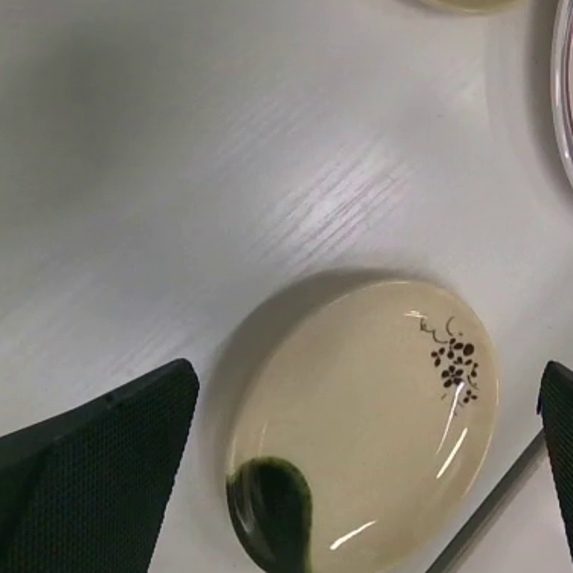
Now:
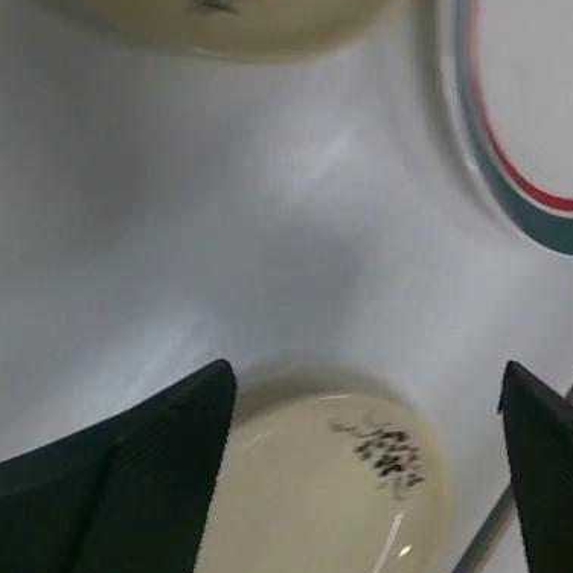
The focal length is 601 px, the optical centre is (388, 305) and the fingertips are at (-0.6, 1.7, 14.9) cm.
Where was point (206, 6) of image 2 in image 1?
out of view
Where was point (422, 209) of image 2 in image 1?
[512, 165]
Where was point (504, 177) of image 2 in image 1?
out of view
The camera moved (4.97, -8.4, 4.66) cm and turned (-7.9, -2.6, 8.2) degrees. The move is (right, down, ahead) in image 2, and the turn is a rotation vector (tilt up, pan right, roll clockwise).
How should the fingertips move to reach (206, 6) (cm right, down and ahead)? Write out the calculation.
Match in image 1: out of view, so can't triangulate
Depth by eye: about 17.3 cm
Right of the camera = (x - centre x) * depth / focal length = (206 - 388) * 17.3 / 601 = -5.2 cm
Down from the camera = (y - centre y) * depth / focal length = (6 - 305) * 17.3 / 601 = -8.6 cm
From the fingertips = (right, down, depth) - fingertips = (-5.2, -8.6, 17.3) - (-0.6, 1.7, 14.9) = (-4.6, -10.3, 2.4) cm
Would closing now pinch that exact spot? no
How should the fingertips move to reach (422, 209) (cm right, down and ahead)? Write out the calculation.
Match in image 1: (512, 165)
Lens distortion: small
With the camera's turn undone = (512, 165) rotated by (7.9, 2.6, -8.2) degrees = (518, 53)
Parallax in y = 53 - 209 = -156 px
Pixels from centre = 53 - 305 = -252 px
Depth = (focal length * move down - pixels from centre * move ahead) / parallax = (601 * (-8.4) - (-252) * 4.66) / (-156) = (-5048.4 - (-1174.32)) / (-156) = -3874.08 / (-156) = 24.8 cm
Right of the camera = (x - centre x) * depth / focal length = (422 - 388) * 24.8 / 601 = 1.4 cm
Down from the camera = (y - centre y) * depth / focal length = (209 - 305) * 24.8 / 601 = -4.0 cm
From the fingertips = (right, down, depth) - fingertips = (1.4, -4.0, 24.8) - (-0.6, 1.7, 14.9) = (2.0, -5.7, 9.9) cm
Would closing now pinch that exact spot? no
